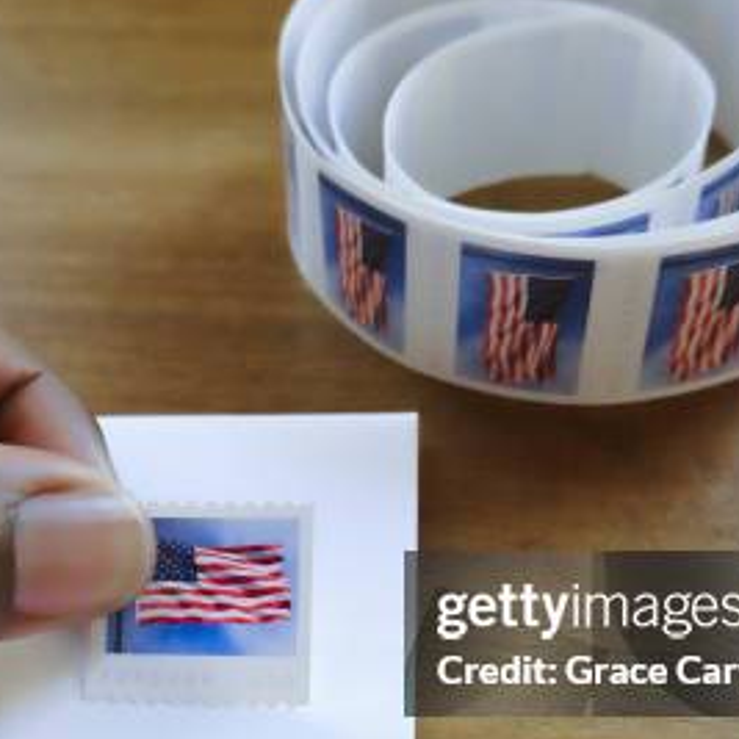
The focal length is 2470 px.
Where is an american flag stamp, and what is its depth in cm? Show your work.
Position in the image: (214, 610)
Edge pixels: (92, 698), (308, 521)
Size in the image = √((308 − 92)² + (698 − 521)²) = 279 px
True size ≈ 3.0 cm
Depth = focal length × true size ÷ size in the image = 2470 × 3.0 ÷ 279 = 26.6 cm
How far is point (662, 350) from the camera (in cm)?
27.9
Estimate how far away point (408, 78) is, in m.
0.299
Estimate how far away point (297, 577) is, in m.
0.268
